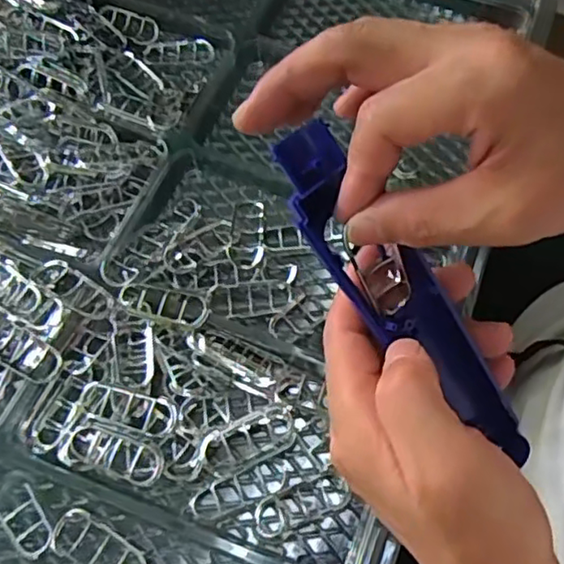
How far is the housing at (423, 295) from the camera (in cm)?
26.8
